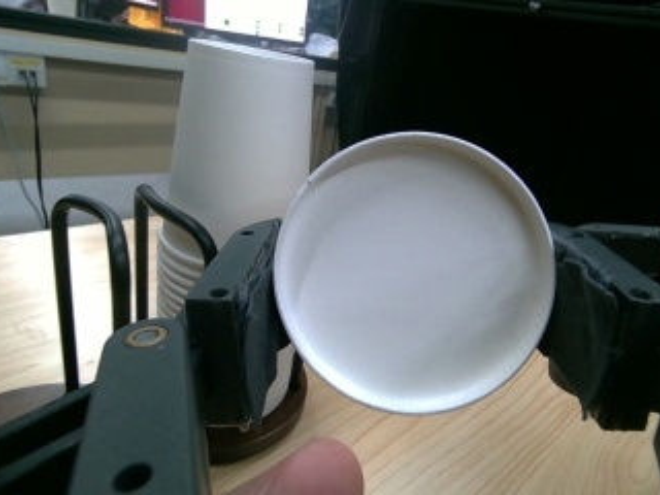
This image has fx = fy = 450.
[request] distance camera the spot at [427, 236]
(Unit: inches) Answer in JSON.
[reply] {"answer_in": 3.7}
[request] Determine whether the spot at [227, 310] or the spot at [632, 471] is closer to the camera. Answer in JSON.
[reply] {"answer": "spot at [227, 310]"}
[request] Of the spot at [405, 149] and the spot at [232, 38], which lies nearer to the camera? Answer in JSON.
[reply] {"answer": "spot at [405, 149]"}
